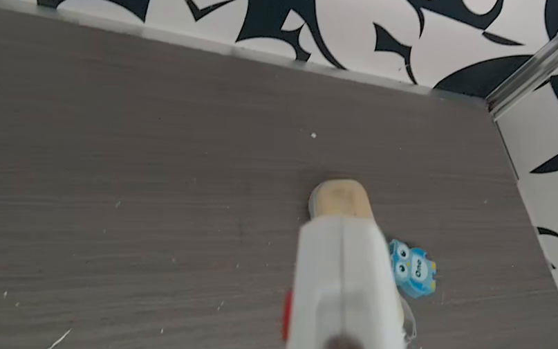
Distance of the surface at (172,35) from the lens?
25 in
Distance of the surface at (63,151) from the lens?
20 in
Distance of the surface at (198,262) from the lens?
20 in
Distance of the surface at (144,33) from the lens?
24 in
